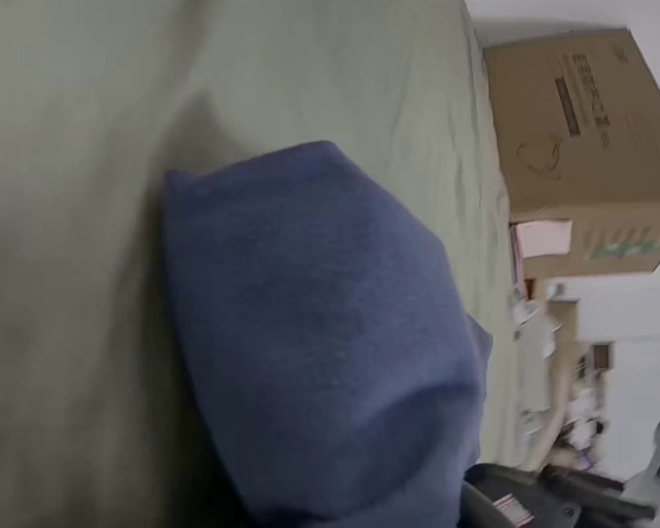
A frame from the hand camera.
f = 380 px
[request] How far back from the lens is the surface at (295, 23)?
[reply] It's about 135 millimetres away.
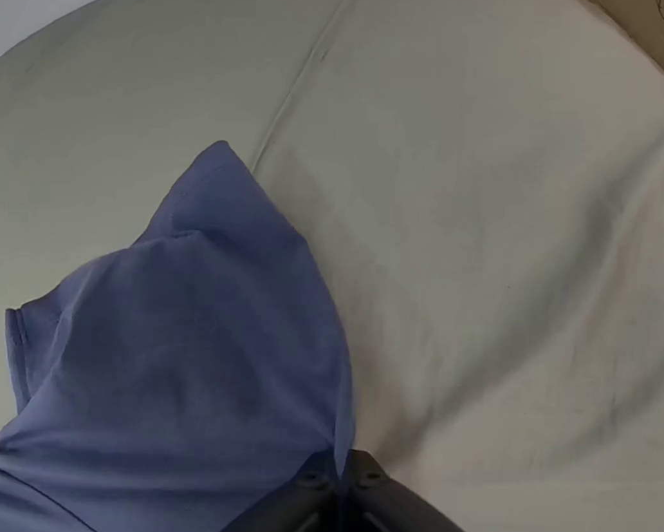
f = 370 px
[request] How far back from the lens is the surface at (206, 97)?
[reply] It's about 222 millimetres away.
